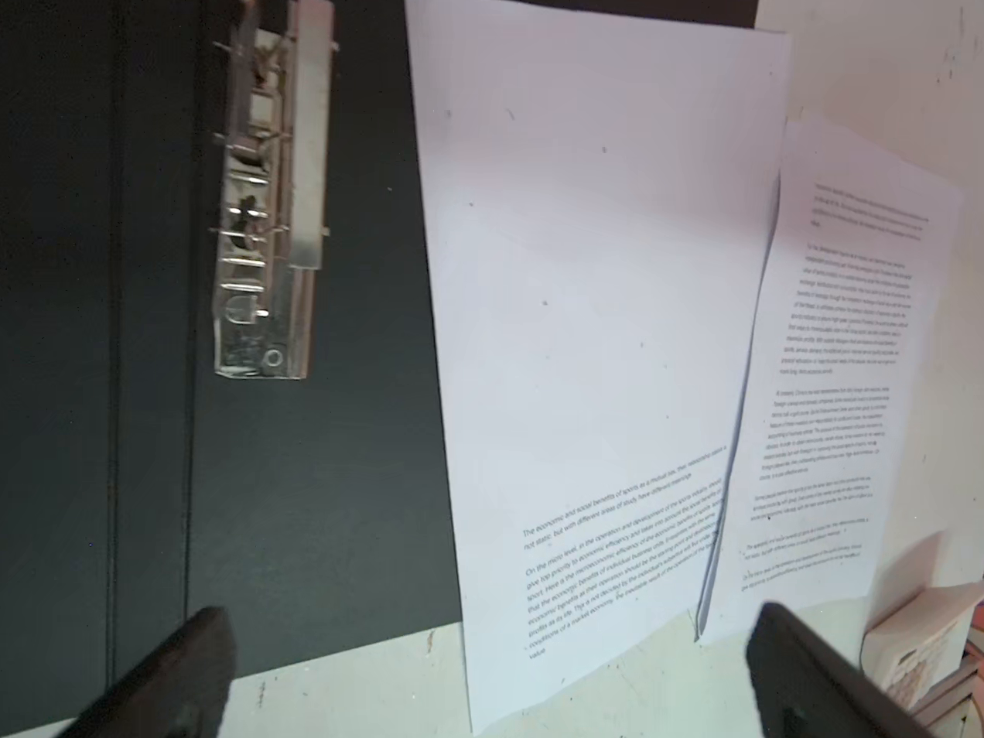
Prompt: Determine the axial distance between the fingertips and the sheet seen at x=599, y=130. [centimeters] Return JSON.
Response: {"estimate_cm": 17.4}

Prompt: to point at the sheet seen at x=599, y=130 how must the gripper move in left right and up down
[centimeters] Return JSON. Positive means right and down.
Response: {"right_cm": 5.2, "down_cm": -6.6}

